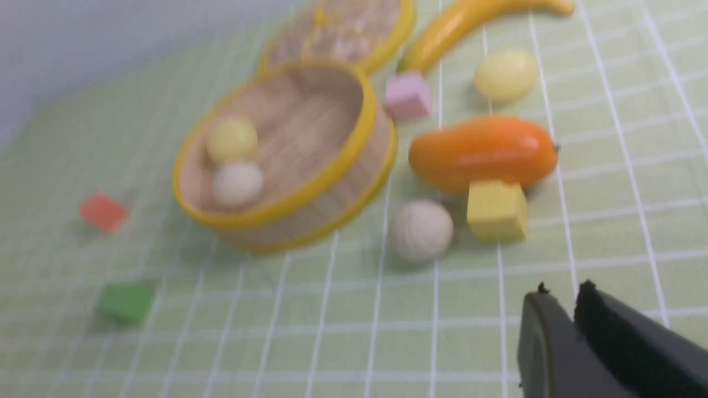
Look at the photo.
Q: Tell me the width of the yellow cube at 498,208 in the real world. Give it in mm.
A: Around 47mm across.
